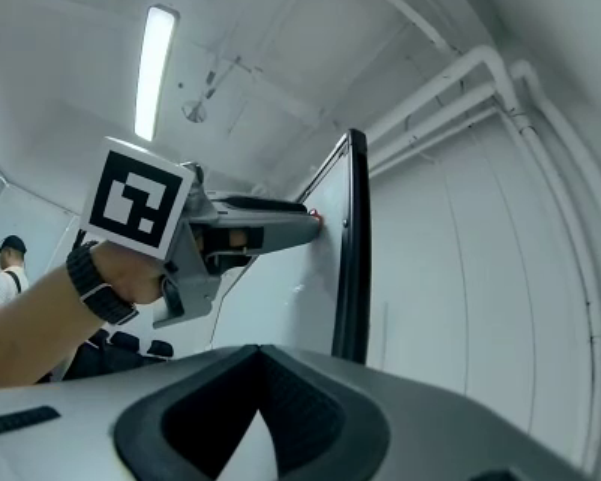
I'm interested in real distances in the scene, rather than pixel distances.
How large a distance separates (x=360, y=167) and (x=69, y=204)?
3548mm

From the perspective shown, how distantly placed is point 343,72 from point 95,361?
139.89 inches

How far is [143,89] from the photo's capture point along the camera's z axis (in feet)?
3.942

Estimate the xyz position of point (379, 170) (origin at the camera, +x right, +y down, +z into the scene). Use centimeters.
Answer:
(59.8, -51.6, 164.4)

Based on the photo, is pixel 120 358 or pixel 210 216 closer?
pixel 210 216

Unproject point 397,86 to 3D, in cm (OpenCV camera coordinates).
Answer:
(92.0, -136.2, 178.4)

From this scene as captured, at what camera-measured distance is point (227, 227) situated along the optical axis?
0.550 ft

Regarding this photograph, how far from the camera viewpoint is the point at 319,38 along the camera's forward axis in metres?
1.516

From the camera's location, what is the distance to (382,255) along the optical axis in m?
1.557

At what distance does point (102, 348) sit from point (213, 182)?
2.643 metres

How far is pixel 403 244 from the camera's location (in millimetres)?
1445

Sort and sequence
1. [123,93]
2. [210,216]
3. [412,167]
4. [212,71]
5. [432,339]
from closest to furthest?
[210,216]
[432,339]
[212,71]
[412,167]
[123,93]

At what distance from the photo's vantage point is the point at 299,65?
1.747 metres

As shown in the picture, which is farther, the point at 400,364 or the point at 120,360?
the point at 120,360

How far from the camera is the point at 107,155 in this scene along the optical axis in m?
0.110

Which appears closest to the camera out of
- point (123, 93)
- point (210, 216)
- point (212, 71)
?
point (210, 216)

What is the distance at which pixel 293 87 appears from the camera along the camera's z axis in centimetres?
193.7

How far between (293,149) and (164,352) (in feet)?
9.422

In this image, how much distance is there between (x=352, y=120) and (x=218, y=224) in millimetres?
2445

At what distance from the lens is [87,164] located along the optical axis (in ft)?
7.358

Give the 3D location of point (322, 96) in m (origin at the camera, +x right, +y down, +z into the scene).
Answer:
(0.259, -1.390, 2.012)

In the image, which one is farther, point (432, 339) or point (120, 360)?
point (120, 360)

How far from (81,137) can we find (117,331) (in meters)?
2.885
